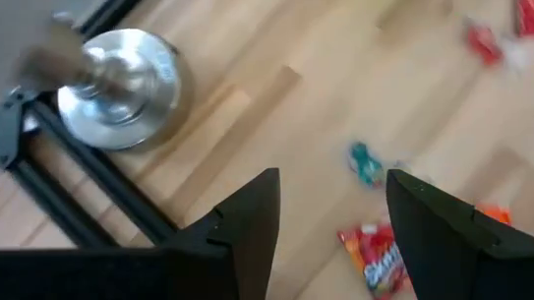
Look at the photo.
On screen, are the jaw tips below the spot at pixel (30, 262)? no
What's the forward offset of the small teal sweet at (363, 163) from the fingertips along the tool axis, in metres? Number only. 0.192
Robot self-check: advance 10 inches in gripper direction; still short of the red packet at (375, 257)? no
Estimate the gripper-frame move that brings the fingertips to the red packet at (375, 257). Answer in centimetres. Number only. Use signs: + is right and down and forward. (5.3, 15.6, 13.6)
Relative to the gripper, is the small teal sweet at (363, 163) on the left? no
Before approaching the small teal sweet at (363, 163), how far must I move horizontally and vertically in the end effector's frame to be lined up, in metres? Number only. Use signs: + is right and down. (0.047, 0.089)
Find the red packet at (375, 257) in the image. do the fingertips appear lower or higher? higher
